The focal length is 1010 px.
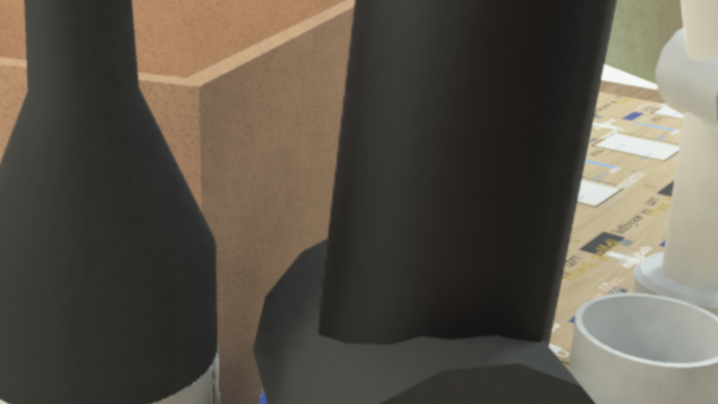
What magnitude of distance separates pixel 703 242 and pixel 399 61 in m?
0.455

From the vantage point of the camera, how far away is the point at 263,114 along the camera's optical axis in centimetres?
43.4

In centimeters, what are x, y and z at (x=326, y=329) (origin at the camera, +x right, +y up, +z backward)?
(-0.9, -3.6, -28.4)

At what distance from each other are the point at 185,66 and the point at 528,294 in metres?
0.474

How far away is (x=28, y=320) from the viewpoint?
280mm

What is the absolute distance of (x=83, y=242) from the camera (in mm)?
278

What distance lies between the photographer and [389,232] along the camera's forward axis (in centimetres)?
25.7

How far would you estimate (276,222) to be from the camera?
0.467 m

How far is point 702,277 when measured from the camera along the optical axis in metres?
0.653

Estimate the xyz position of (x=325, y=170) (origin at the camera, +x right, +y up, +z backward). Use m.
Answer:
(-0.018, 0.017, -0.528)

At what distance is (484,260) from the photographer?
10.03 inches

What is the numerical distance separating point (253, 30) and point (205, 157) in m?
0.303

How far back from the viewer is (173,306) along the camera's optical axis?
29.2 centimetres

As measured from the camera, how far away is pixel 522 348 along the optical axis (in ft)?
0.865

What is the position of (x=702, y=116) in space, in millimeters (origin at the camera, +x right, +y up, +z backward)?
(209, 52, -615)
